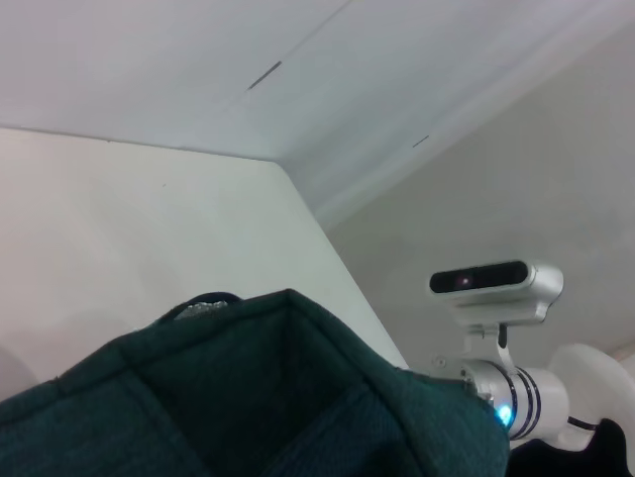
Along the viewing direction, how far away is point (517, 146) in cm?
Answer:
~138.6 cm.
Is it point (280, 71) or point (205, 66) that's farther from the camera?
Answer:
Point (280, 71).
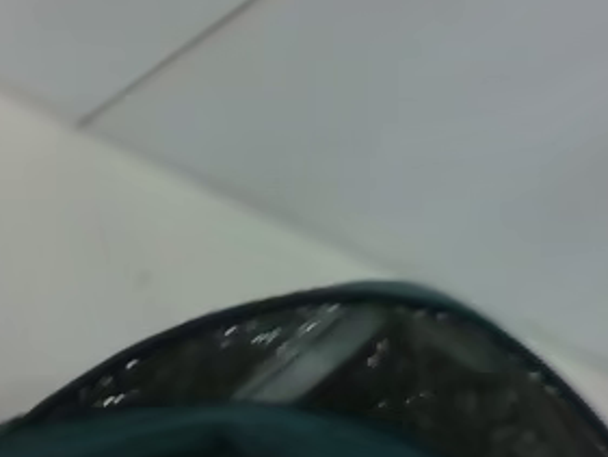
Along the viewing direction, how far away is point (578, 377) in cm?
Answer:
~87.2 cm.
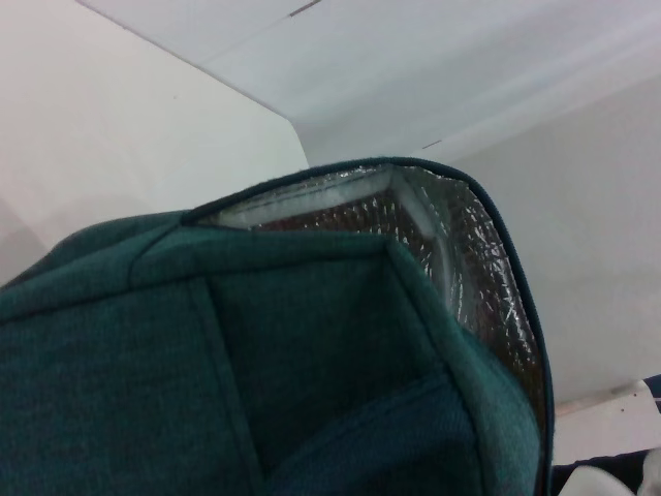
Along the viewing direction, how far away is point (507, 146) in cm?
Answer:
~135.9 cm.
